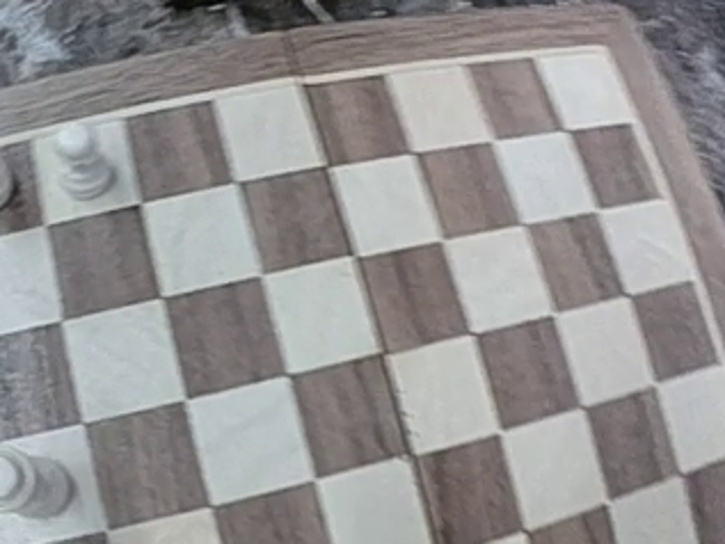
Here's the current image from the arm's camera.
How far back from the lens is pixel (138, 216)? Tell me briefly.
Answer:
Measured from the camera, pixel (138, 216) is 22.6cm away.
closer to camera: pixel (90, 12) or pixel (131, 334)? Tell me briefly.
Answer:
Comparing pixel (90, 12) with pixel (131, 334), the nearer to the camera is pixel (131, 334).
From the camera, how far is pixel (195, 10)? Tell me briefly.
Answer:
The distance from the camera to pixel (195, 10) is 28.4cm.
Measure pixel (90, 12) to pixel (195, 10), straight line. Tell me briefly.
Answer:
The distance of pixel (90, 12) from pixel (195, 10) is about 4.0cm.
distance pixel (138, 216) and pixel (303, 81)
Tell me briefly.
Answer:
The estimated distance from pixel (303, 81) to pixel (138, 216) is 7.1cm.
Between pixel (291, 257) and pixel (131, 334), what's the distance? Tell me briefly.
Answer:
Pixel (291, 257) and pixel (131, 334) are 5.2cm apart.
Pixel (227, 78) is how far from the camera? Tell me briefly.
Answer:
In this image, the depth of pixel (227, 78) is roughly 24.8cm.
